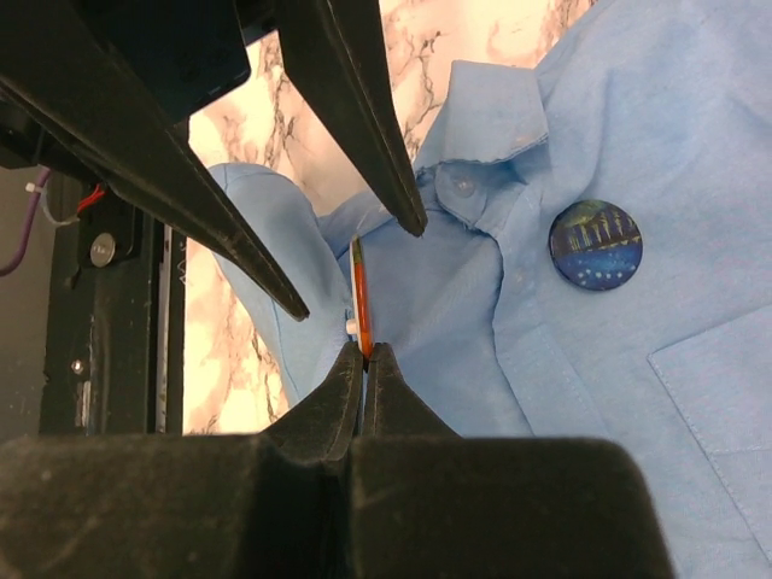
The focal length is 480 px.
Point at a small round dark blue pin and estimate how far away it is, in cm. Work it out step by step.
Pixel: (596, 244)
Endpoints: (549, 245), (642, 245)
Size in the image = 642 - 549 = 93 px
Real size ≈ 4.2 cm
Depth = focal length · real size / size in the image = 480 · 4.2 / 93 = 21.7 cm
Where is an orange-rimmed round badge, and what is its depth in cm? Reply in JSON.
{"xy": [363, 320], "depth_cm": 13.7}
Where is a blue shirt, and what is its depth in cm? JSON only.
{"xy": [644, 113], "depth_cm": 22.3}
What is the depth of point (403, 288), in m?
0.213
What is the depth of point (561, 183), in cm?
22.3
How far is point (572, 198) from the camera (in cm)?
22.6
